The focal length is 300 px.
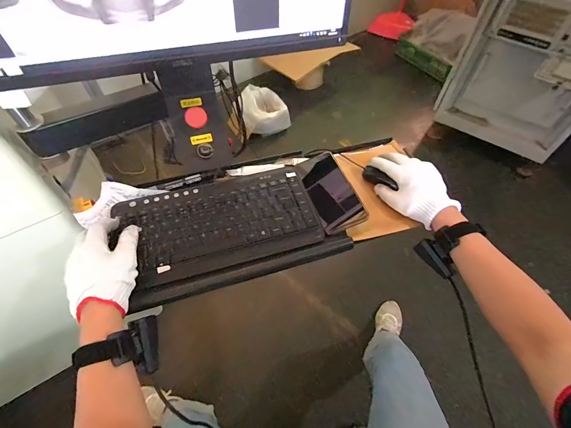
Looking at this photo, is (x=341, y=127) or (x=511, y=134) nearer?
(x=511, y=134)

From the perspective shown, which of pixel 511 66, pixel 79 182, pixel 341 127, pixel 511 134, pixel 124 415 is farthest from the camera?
pixel 341 127

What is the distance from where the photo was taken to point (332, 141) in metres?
1.972

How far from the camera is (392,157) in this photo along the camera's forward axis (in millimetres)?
533

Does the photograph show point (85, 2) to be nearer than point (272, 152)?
Yes

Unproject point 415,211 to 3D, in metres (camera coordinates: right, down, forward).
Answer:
(0.210, -0.004, 0.479)

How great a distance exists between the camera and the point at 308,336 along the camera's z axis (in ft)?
3.922

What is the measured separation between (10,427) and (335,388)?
1026mm

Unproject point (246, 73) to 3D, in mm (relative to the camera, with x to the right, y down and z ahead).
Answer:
(-303, -1099, 2314)

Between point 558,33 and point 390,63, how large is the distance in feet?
3.877

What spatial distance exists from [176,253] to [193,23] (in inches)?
12.90

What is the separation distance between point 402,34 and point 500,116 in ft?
4.035

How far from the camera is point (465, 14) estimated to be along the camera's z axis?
6.798 feet

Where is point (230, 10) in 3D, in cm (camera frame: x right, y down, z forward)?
(-7.7, -28.6, 41.6)

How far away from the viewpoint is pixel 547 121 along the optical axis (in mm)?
1449

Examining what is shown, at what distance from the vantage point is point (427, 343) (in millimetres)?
1203

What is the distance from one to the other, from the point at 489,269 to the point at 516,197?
161.6 cm

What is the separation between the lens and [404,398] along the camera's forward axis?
24.07 inches

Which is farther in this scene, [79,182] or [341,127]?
[341,127]

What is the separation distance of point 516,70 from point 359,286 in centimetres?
121.2

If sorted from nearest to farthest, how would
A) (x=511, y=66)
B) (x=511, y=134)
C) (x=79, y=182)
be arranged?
(x=79, y=182) → (x=511, y=66) → (x=511, y=134)

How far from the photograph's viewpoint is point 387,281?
1281 millimetres

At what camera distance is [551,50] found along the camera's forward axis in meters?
1.187
